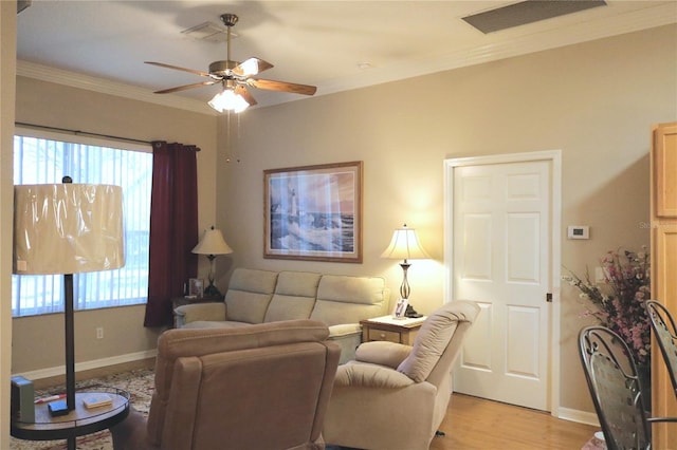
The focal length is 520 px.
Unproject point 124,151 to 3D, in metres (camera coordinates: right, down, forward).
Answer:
(-2.30, -0.79, 5.55)

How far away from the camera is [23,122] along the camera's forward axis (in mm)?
4789

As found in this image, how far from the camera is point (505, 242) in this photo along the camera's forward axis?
167 inches

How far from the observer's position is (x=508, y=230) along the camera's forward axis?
4.22 metres

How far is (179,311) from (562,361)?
11.7ft

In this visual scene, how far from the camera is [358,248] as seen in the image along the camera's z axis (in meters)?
5.13

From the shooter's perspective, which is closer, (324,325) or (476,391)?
(324,325)

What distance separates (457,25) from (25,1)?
284 cm

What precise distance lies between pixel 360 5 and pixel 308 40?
2.48 feet

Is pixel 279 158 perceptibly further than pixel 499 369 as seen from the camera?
Yes

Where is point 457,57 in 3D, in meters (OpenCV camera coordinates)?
(1.02, -1.44, 4.43)

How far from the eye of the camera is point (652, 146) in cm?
305

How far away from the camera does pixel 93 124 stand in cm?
529

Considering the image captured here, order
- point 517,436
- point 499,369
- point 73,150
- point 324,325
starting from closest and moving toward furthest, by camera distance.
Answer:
point 324,325
point 517,436
point 499,369
point 73,150

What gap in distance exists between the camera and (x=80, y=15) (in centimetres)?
370

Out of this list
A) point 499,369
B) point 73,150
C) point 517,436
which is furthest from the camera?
point 73,150

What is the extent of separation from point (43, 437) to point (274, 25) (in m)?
3.05

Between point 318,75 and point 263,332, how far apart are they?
3.47 m

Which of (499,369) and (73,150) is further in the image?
(73,150)

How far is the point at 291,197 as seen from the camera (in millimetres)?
5711

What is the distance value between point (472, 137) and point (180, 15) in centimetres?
249

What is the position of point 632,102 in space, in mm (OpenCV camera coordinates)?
(2074, -863, 3650)

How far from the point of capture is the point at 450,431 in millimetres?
3650
